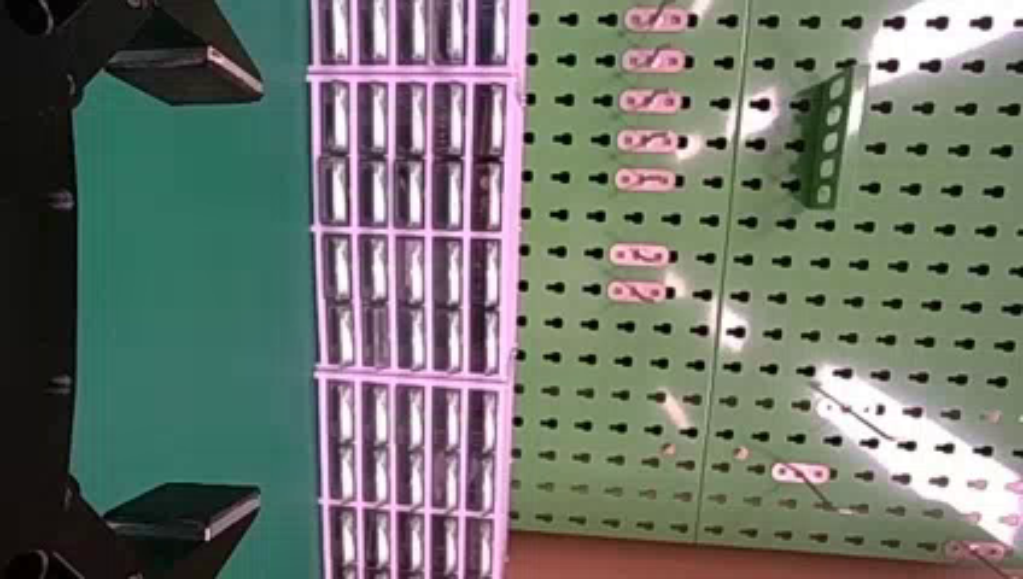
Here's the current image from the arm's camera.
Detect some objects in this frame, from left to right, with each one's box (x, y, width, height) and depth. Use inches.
green pegboard: [72, 0, 249, 579]; 17.5 in
pink storage rack: [309, 0, 217, 579]; 21.4 in
green pegboard: [514, 0, 509, 560]; 28.2 in
pink pegboard hook: [608, 244, 63, 24]; 27.6 in
pink pegboard hook: [608, 280, 60, 24]; 27.9 in
pink pegboard hook: [615, 169, 61, 24]; 27.0 in
pink pegboard hook: [618, 130, 60, 24]; 26.7 in
pink pegboard hook: [620, 89, 65, 27]; 26.3 in
pink pegboard hook: [622, 46, 63, 29]; 26.0 in
pink pegboard hook: [772, 463, 58, 22]; 28.7 in
green tool holder: [787, 65, 84, 145]; 24.4 in
pink pegboard hook: [943, 540, 63, 22]; 28.6 in

